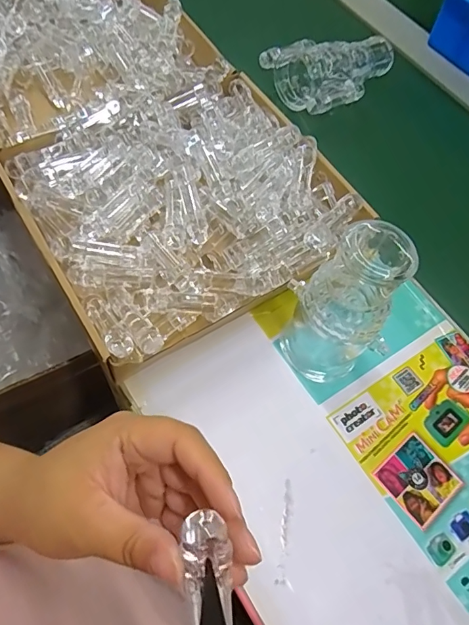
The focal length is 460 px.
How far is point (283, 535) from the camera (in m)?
0.379
